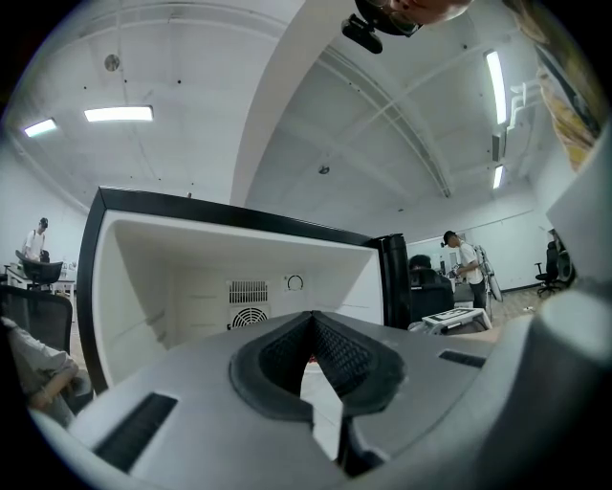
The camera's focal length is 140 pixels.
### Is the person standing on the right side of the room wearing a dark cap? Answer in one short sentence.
Yes, the person standing on the right is wearing a dark cap.

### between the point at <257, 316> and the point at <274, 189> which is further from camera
the point at <274, 189>

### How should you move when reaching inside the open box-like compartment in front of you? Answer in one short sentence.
Move in slowly through the open front and avoid bumping the side walls.

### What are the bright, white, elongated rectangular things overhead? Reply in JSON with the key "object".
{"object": "ceiling lights"}

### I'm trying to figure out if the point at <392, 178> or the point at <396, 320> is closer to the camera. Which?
the point at <396, 320>

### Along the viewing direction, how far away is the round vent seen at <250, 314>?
around 29 cm

